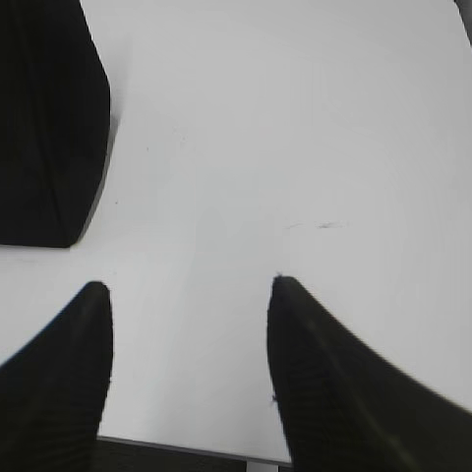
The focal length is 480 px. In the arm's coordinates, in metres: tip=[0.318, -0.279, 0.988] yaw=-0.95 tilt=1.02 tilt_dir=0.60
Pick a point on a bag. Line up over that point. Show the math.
Bag: pixel (0, 119)
Spot straight below the gripper: (175, 458)
Gap right in the image ≈ -0.110 m
Gap up in the image ≈ 0.171 m
Image right, in the arm's axes = (cos(yaw), sin(yaw)) = (cos(-0.95), sin(-0.95)) = (0.582, -0.813)
Image up, in the arm's axes = (-sin(yaw), cos(yaw)) = (0.813, 0.582)
Move = gap right * image right + gap up * image up = -0.110 * (0.582, -0.813) + 0.171 * (0.813, 0.582) = (0.075, 0.189) m
Target = tip + move = (0.318, -0.279) + (0.075, 0.189) = (0.393, -0.090) m
Length of the move = sqrt(0.075^2 + 0.189^2) = 0.203 m
Already lined up (within 0.02 m)? 0.203 >= 0.02, so no
